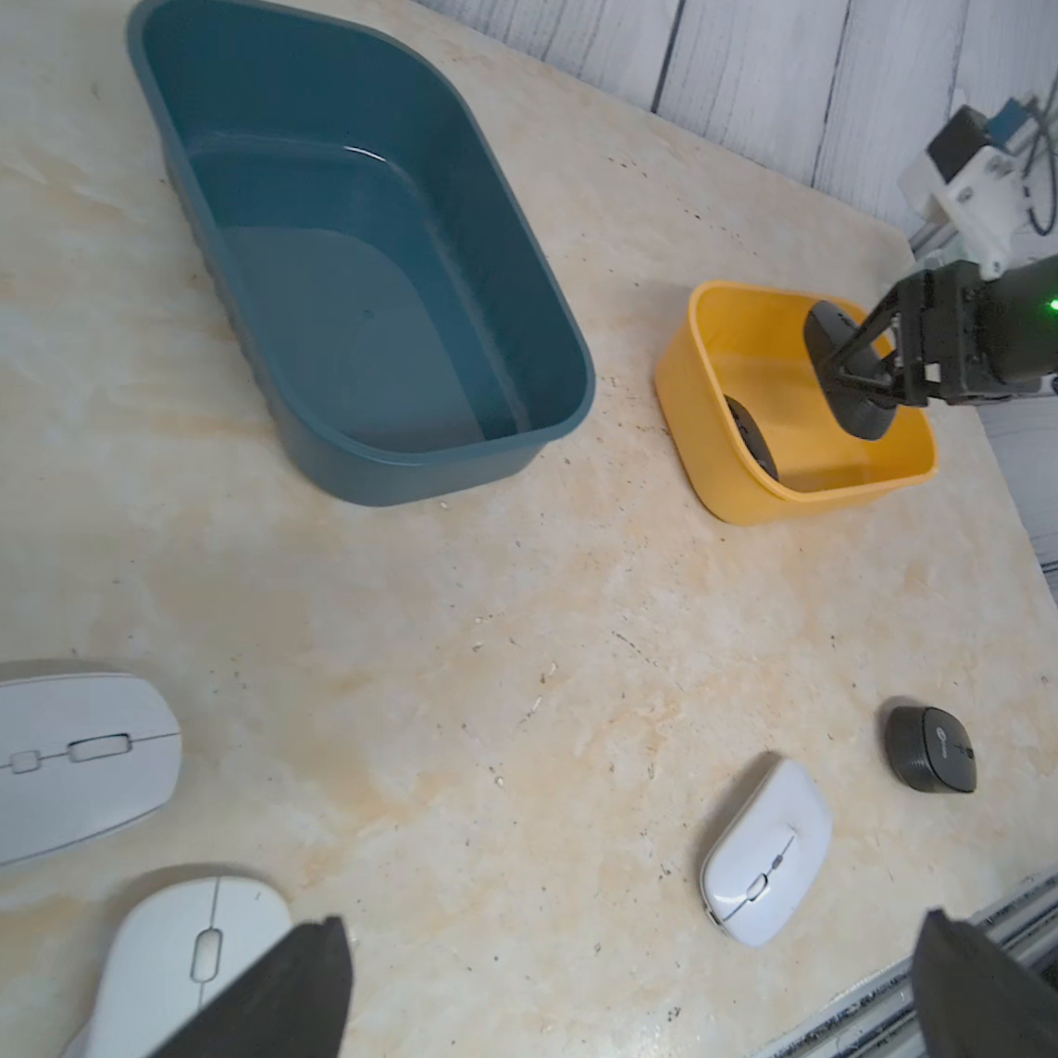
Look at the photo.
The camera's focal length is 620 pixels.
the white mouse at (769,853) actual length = 9.7 cm
